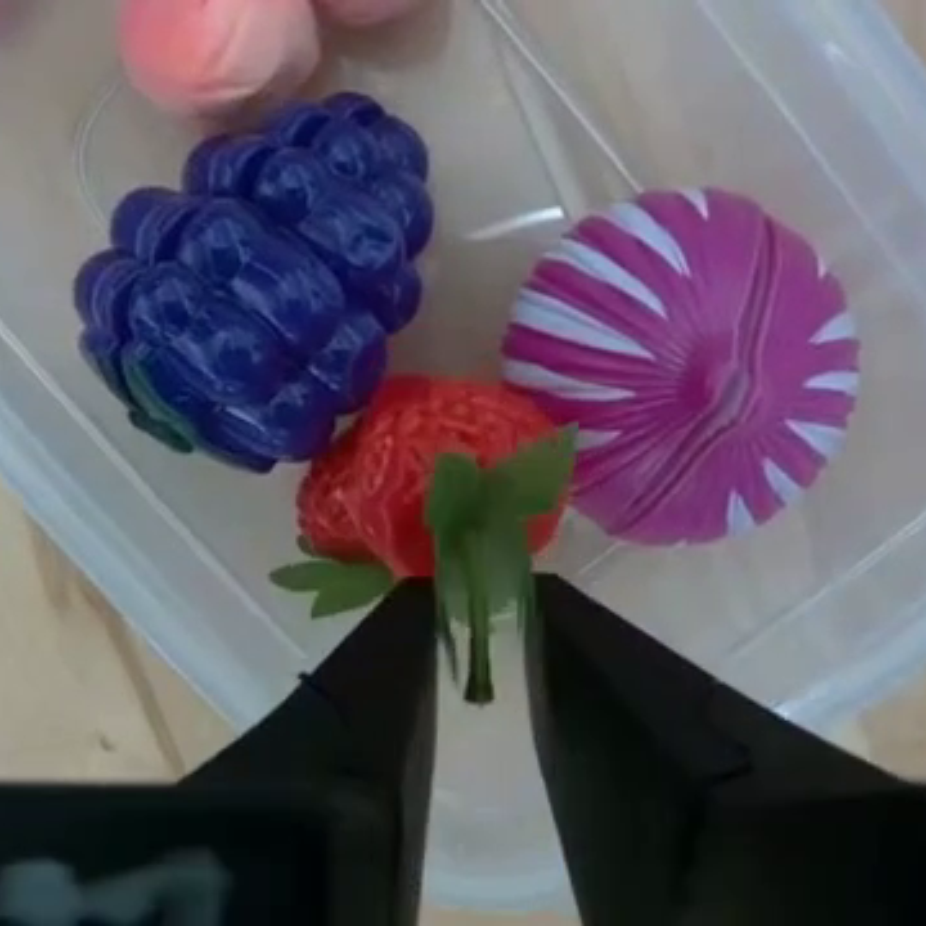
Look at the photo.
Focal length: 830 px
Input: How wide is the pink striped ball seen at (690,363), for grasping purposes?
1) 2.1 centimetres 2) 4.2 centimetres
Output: 2
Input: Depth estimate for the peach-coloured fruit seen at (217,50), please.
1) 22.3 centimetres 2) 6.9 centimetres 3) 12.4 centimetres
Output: 3
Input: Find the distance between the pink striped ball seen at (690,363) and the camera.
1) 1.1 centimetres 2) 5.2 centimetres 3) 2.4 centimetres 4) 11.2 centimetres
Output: 4
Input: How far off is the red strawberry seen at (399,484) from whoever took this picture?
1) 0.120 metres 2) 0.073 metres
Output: 1
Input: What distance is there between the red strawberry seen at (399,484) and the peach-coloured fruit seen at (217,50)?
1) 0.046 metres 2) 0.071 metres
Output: 2
